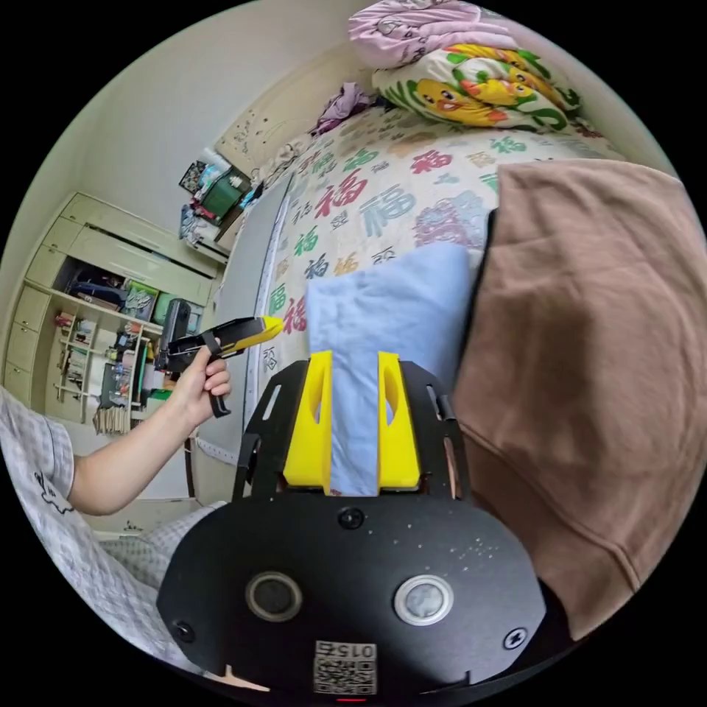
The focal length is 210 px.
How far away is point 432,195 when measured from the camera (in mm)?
447

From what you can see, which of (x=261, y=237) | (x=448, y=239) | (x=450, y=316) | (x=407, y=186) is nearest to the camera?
(x=450, y=316)

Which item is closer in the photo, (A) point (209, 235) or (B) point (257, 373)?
(B) point (257, 373)

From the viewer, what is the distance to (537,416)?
0.449 feet

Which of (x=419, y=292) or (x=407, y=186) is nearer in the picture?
(x=419, y=292)

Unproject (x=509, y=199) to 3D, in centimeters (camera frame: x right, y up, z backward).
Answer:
(18.5, 19.0, -16.6)

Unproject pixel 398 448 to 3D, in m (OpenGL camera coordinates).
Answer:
(0.014, -0.032, -0.068)

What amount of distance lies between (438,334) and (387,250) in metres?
0.32

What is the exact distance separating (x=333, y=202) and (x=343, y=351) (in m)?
0.67

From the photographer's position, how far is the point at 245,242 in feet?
3.92

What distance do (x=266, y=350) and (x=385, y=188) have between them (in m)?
0.69

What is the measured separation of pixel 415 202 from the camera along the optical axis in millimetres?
473

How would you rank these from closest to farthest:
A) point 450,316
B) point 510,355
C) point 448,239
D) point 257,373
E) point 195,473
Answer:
1. point 510,355
2. point 450,316
3. point 448,239
4. point 257,373
5. point 195,473

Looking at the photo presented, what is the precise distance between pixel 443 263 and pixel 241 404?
0.77 metres

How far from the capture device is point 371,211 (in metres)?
0.56

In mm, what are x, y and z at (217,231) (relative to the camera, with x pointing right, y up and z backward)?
(-1784, 1606, -2024)

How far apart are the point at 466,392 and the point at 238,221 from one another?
2622mm

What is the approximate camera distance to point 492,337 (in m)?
0.19

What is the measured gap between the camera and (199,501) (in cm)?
239.8

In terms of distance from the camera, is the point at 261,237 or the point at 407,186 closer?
the point at 407,186

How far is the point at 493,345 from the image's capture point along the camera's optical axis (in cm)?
19.0

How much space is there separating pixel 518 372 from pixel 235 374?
88.2cm

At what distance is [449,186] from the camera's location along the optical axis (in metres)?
0.42
